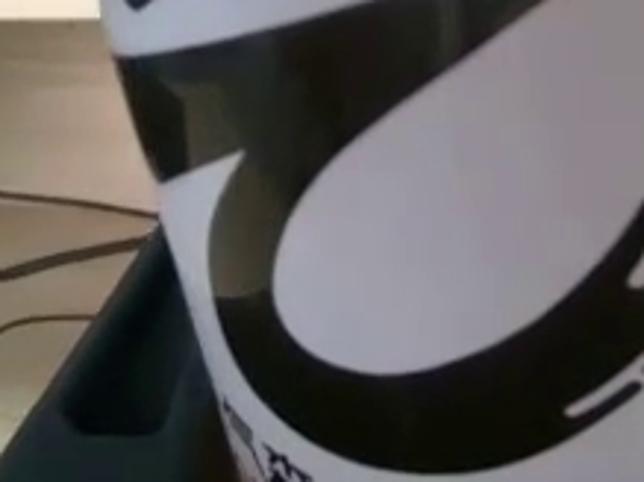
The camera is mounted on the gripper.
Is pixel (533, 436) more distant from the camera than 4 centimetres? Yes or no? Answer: yes
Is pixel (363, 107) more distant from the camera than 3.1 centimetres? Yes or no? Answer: yes
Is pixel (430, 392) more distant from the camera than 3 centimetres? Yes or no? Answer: yes
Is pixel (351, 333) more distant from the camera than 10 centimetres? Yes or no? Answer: no
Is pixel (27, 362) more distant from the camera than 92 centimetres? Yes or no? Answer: no
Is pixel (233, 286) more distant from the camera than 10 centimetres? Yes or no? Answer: no
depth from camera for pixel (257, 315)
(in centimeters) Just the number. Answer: 6.7
